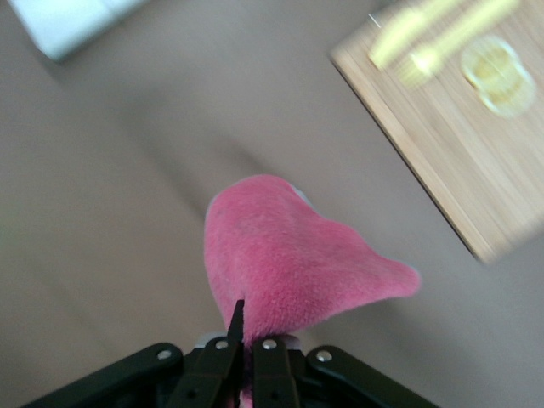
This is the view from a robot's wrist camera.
Prompt: Estimate the camera's range to the point at (40, 95). Roughly is fine.
Response: 46 centimetres

Prompt: Which of these is closer to the viewer: the point at (392, 287) or the point at (444, 259)?
Response: The point at (392, 287)

Prompt: Find the depth of the point at (364, 27). Roughly is fine.
Response: 41 centimetres

Prompt: Compare the point at (282, 188) with the point at (130, 42): which one is closer to the camera?
Response: The point at (282, 188)

Prompt: How far is the point at (380, 393) from me, looking through this camera? Roughly is fine.
Response: 9 centimetres

